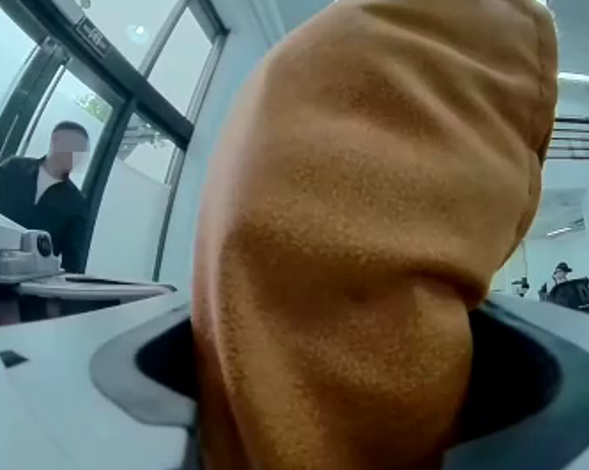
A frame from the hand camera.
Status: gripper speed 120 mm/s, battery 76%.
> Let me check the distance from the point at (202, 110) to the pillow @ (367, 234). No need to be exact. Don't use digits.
Three hundred fifty-four centimetres.
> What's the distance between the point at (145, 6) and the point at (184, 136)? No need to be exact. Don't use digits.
One hundred fifty-two centimetres.
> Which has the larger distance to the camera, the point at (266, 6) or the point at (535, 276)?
The point at (535, 276).
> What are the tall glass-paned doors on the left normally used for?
Going in and out
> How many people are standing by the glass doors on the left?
There is one person by the glass doors.
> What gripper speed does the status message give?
The gripper speed is 120 mm/s.
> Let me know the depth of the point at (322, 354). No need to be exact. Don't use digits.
Ten centimetres.
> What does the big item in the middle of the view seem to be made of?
It seems to be made of soft fabric.
